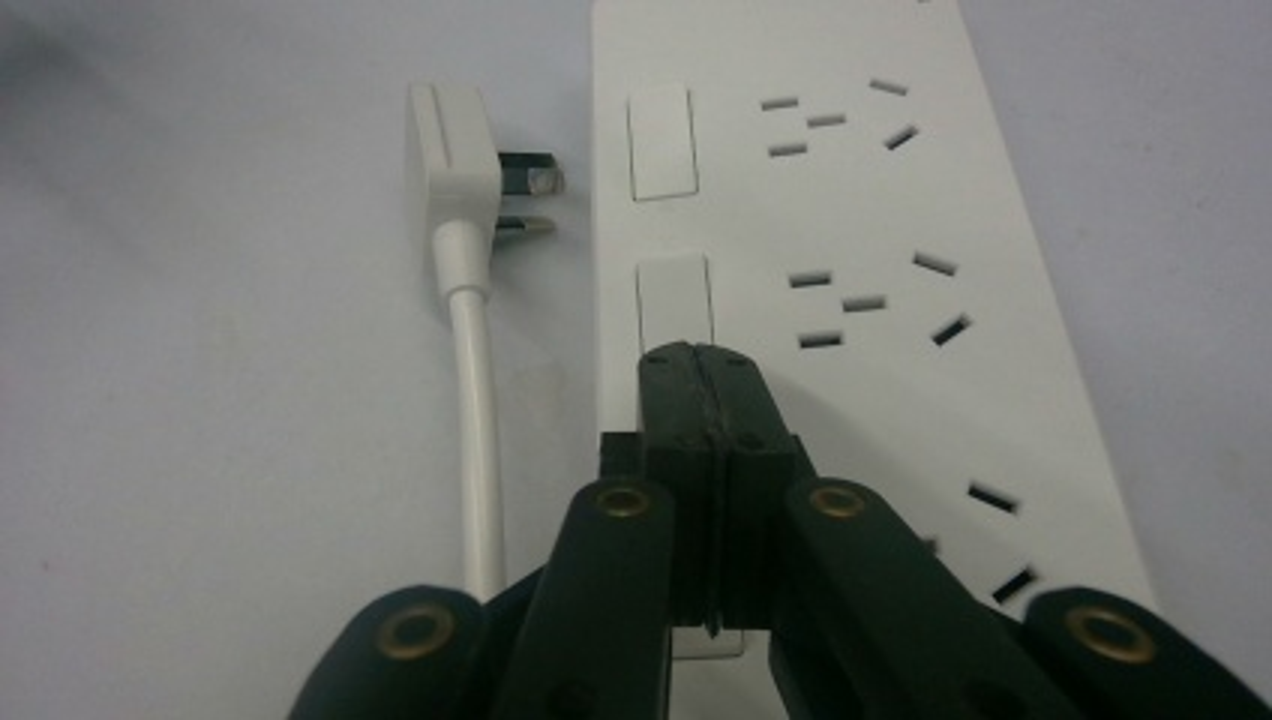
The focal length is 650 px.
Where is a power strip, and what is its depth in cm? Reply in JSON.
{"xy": [820, 244], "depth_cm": 12.7}
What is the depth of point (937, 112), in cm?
13.4
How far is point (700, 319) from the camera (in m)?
0.125
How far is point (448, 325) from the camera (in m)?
0.162
